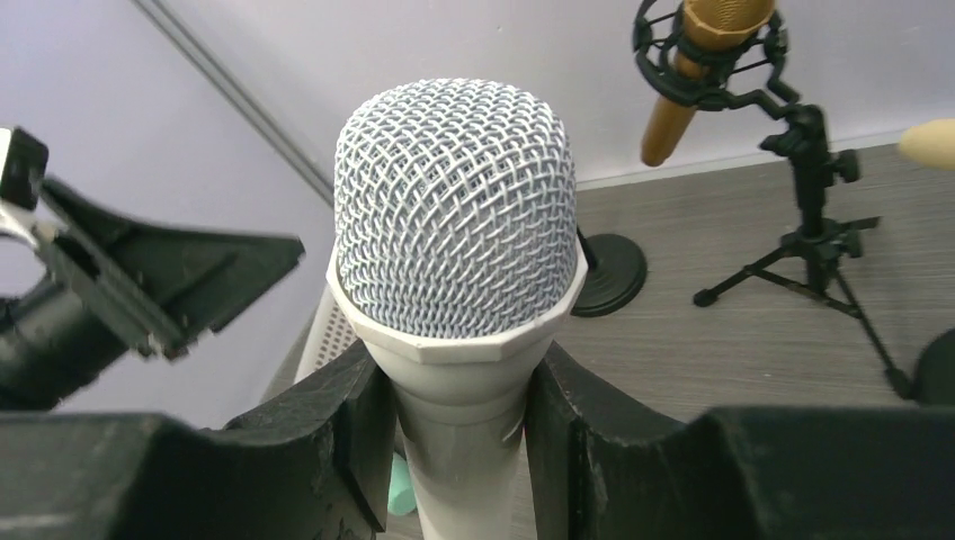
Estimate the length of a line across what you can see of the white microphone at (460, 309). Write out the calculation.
Real size ≈ 4.1 cm
Edge pixels: (341, 309), (570, 309)
Size in the image = 570 − 341 = 229 px
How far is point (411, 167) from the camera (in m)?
0.075
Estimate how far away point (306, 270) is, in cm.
93.2
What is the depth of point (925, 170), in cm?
44.0
